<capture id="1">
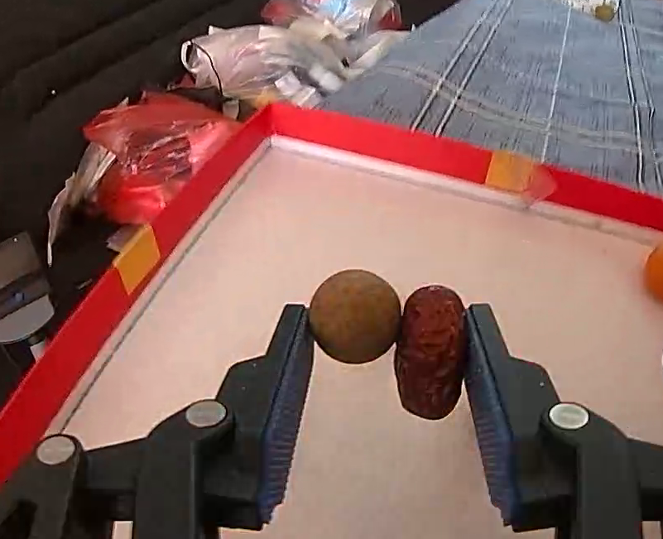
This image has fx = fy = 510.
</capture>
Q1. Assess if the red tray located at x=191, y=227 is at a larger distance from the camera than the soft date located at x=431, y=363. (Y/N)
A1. Y.

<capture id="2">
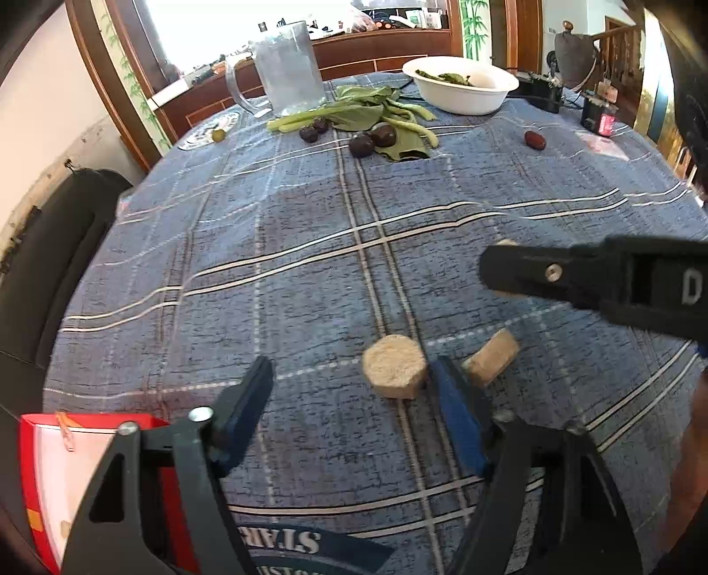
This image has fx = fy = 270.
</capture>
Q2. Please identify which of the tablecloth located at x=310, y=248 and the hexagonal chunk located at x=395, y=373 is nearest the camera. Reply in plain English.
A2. The hexagonal chunk.

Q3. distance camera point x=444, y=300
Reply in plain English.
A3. I'd say 5.4 in.

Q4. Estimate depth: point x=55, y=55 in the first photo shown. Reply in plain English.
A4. It's 27.7 in away.

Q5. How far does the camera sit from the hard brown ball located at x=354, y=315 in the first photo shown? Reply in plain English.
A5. Depth: 4.3 in.

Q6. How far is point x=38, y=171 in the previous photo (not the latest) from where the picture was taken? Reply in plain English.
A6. I'd estimate 27.3 in.

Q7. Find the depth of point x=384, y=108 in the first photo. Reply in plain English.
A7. 12.5 in or so.

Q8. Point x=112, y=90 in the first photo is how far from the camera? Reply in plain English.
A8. Depth: 30.8 in.

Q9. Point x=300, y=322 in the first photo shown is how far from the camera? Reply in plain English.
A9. Roughly 4.4 in.

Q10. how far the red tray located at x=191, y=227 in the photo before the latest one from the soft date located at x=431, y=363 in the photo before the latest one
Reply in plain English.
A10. Somewhere around 5.9 in.

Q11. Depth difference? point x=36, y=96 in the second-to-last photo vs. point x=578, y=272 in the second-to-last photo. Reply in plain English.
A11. Around 18.3 in, I think.

